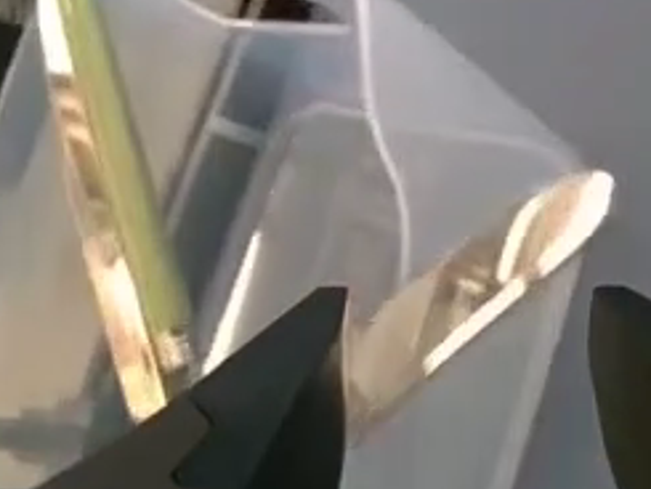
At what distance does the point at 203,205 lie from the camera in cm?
28.8

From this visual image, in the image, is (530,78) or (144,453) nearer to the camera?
(144,453)

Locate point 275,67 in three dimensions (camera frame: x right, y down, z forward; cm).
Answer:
(-1.6, -5.7, 27.3)

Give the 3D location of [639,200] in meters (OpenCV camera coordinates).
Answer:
(0.070, -0.010, 0.186)

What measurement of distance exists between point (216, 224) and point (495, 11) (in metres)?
0.117

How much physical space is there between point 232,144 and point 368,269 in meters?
0.074

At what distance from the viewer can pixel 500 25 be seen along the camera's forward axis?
22.8 cm

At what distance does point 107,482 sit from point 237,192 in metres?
0.230

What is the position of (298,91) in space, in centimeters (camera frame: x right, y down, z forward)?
(-0.8, -4.9, 27.5)

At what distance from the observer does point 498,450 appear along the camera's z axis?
194 millimetres

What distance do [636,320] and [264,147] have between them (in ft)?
0.670

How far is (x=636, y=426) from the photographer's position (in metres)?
0.090

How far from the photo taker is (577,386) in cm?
18.7

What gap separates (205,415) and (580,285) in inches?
5.41

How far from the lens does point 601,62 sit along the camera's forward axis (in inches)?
7.92

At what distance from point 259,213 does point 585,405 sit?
131 mm

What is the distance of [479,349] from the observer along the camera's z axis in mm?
205

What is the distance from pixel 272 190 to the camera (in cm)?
27.9

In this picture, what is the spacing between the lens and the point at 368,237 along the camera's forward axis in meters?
0.243
